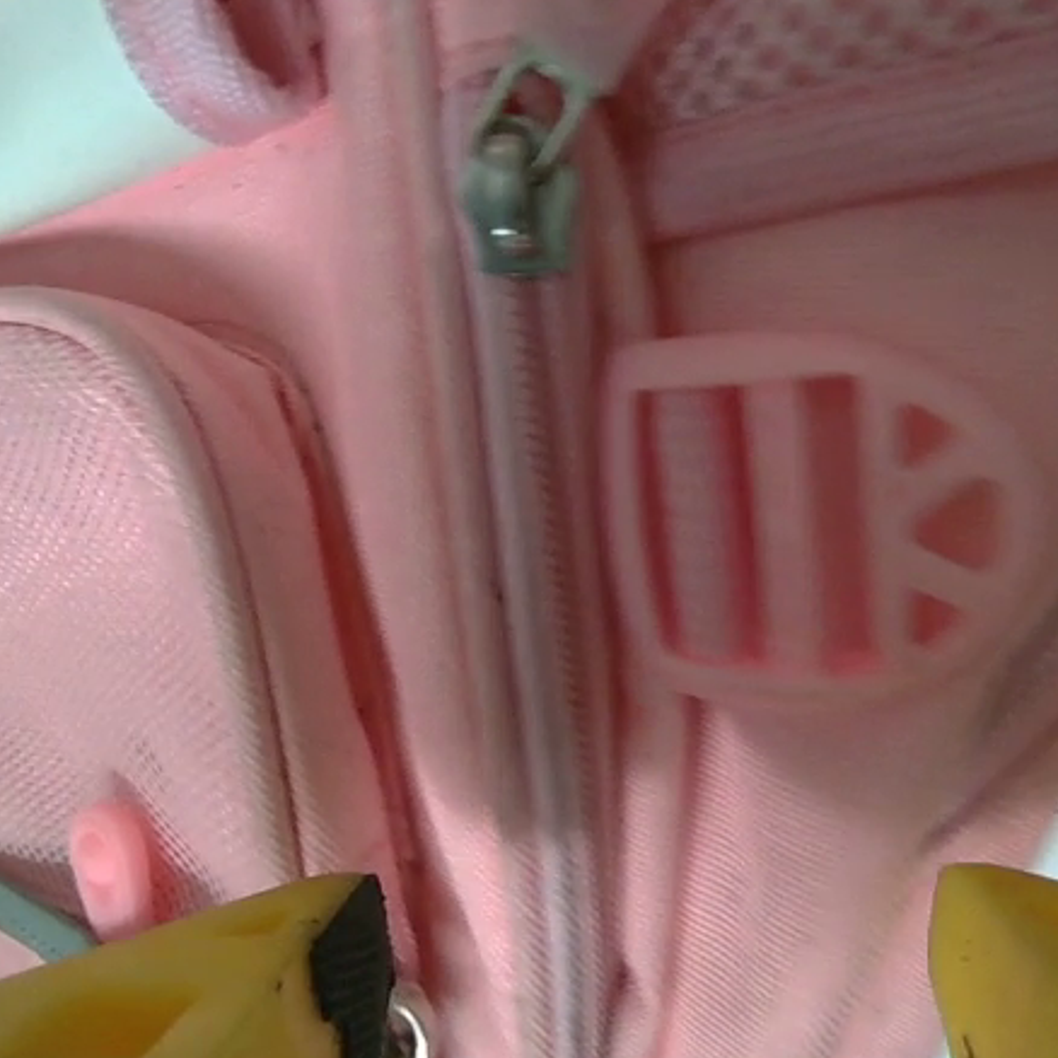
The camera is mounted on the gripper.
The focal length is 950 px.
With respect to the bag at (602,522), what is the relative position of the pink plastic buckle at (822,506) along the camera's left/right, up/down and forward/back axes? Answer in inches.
right: 0.8in / up: 0.0in / back: 0.4in

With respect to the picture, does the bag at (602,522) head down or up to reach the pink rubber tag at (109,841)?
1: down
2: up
1

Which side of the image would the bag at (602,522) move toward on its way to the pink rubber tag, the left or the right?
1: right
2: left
2

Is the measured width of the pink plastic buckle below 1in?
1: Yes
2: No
2

